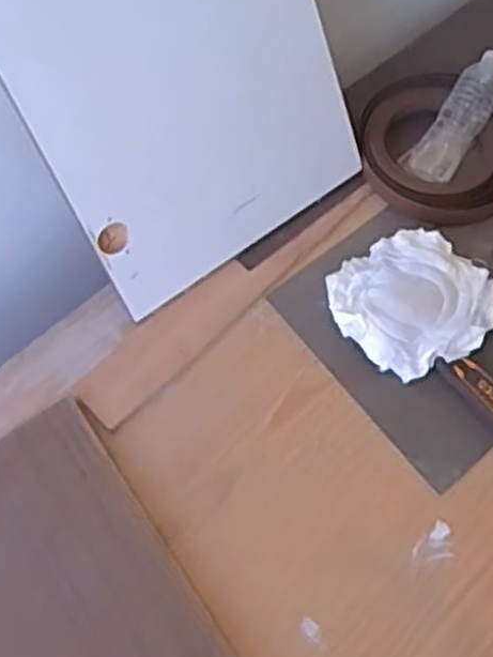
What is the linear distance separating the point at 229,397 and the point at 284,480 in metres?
0.105

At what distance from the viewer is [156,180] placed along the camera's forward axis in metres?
0.862

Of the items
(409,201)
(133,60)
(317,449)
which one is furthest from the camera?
(409,201)

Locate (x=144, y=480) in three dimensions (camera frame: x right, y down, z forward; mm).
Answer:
(-102, 149, 863)

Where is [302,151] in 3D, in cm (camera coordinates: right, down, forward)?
(6.5, -20.6, 93.0)

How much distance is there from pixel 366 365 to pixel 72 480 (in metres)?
0.323

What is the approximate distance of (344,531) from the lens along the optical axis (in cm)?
82.9

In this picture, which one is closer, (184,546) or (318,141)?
(184,546)

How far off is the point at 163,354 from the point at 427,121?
1.455 ft

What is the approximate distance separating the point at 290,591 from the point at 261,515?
0.075 m

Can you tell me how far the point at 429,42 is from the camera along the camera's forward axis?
112.8 centimetres

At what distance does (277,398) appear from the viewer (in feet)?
2.935

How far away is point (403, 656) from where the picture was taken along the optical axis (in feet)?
2.535

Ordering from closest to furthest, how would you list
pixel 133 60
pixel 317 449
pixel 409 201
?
pixel 133 60
pixel 317 449
pixel 409 201

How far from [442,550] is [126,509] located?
305mm

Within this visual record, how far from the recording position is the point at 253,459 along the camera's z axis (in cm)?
87.0

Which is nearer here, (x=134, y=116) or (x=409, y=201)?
(x=134, y=116)

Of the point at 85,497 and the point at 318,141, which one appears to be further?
the point at 318,141

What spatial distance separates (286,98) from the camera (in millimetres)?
883

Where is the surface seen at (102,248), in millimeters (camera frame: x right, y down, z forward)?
(-153, -86, 867)

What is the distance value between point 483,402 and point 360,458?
13.7 cm

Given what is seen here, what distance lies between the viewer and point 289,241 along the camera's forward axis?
0.972 metres

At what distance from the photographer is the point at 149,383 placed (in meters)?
0.908
